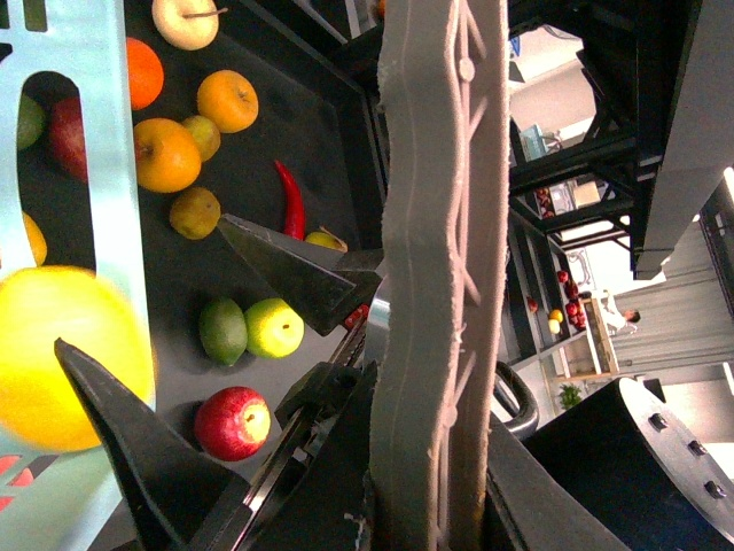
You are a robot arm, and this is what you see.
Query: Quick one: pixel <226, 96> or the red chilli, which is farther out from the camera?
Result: The red chilli, it's more distant.
